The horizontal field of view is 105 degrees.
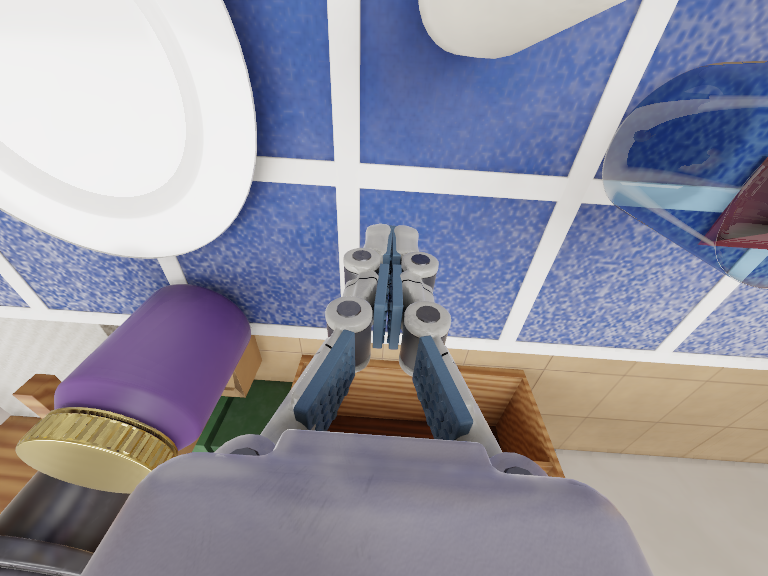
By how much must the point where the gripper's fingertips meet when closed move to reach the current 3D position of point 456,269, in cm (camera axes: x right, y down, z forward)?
(5.4, -0.3, 9.7)

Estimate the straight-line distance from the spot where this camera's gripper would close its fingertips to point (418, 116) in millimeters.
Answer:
95

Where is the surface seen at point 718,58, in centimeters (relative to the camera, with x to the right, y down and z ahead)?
(16.9, -11.6, 15.1)

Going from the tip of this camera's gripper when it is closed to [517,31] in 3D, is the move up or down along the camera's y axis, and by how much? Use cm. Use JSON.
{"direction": "up", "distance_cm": 4.9}

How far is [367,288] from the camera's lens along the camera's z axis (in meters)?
0.106

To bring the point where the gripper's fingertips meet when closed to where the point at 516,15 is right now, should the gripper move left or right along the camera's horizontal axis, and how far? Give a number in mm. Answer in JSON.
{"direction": "right", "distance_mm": 25}

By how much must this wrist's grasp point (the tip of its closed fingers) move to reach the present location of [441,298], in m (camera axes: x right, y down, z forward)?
(0.046, 0.021, 0.116)

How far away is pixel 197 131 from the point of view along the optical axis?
6.73 inches

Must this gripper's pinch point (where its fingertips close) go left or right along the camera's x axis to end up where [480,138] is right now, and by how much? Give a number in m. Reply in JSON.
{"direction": "right", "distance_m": 0.055}

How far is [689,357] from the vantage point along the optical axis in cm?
28.4

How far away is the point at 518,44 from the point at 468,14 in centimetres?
1.7

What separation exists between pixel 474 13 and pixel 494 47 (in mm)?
18

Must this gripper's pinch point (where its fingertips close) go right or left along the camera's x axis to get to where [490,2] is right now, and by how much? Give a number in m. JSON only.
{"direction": "right", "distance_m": 0.020}

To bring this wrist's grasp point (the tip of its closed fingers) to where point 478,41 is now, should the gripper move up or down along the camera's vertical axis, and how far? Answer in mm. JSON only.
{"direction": "up", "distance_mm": 62}

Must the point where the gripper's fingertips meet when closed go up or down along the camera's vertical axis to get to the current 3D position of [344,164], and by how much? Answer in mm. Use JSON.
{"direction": "up", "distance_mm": 66}

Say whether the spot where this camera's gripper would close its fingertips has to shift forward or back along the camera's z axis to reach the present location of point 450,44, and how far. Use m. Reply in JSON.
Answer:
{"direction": "back", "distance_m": 0.028}

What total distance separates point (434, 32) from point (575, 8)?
92 mm

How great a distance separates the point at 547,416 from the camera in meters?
1.733

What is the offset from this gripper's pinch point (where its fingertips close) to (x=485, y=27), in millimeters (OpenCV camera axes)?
(23, -56, -62)

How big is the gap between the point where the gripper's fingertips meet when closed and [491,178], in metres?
0.101
